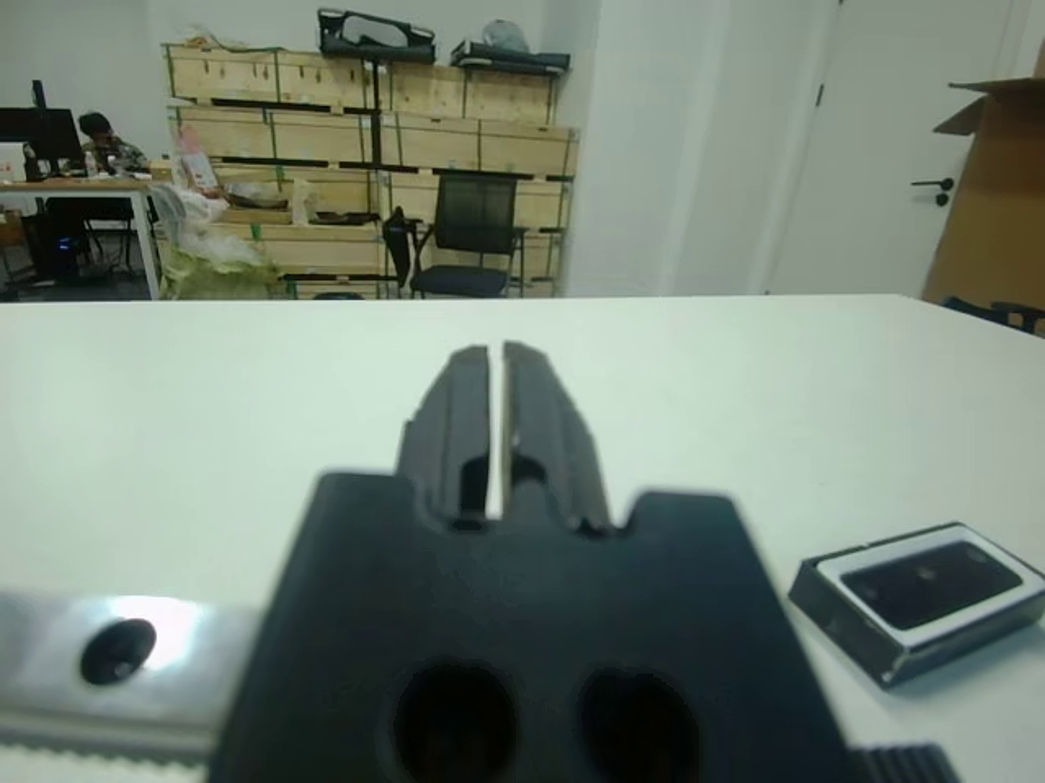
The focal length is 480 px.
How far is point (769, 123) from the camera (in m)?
2.726
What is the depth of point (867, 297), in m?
0.816
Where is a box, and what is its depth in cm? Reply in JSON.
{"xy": [908, 602], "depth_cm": 18.7}
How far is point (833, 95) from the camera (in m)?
2.595
